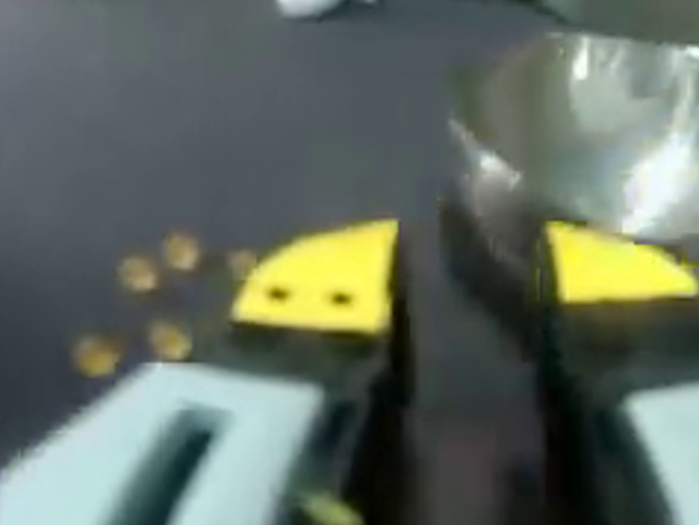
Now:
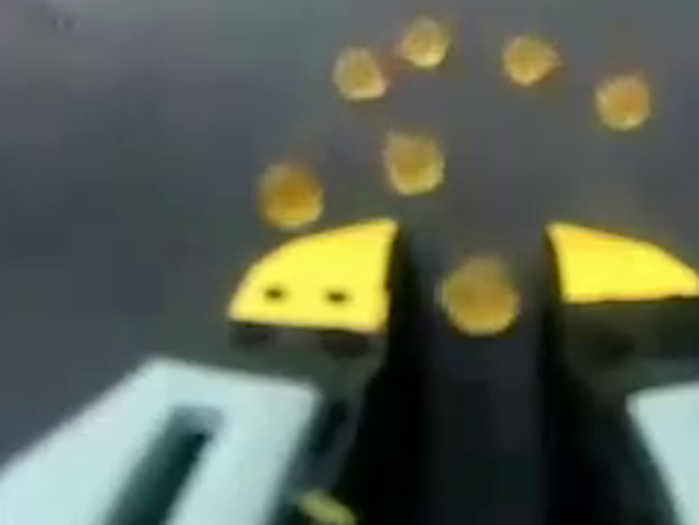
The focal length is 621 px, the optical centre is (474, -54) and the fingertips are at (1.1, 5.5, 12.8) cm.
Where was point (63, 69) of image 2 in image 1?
out of view
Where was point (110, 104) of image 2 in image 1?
out of view
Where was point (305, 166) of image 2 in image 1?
[105, 339]
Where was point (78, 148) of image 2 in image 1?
out of view
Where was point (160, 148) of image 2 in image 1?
[8, 316]
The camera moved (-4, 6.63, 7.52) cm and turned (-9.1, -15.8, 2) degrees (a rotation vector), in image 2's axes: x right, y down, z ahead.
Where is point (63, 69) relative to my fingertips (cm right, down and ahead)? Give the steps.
In image 1: out of view, so can't triangulate
Depth ≈ 17.9 cm
Right of the camera ≈ -14.3 cm
Down from the camera ≈ 4.3 cm
Offset = (right, down, depth) - fingertips = (-14.3, 4.3, 17.9) - (1.1, 5.5, 12.8) = (-15.4, -1.2, 5.1) cm
Between the fingers? no
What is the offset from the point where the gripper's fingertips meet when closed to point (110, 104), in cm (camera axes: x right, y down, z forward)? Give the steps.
In image 1: out of view, so can't triangulate
Depth ≈ 16.4 cm
Right of the camera ≈ -11.3 cm
Down from the camera ≈ 4.9 cm
Offset = (right, down, depth) - fingertips = (-11.3, 4.9, 16.4) - (1.1, 5.5, 12.8) = (-12.4, -0.6, 3.6) cm
Between the fingers? no
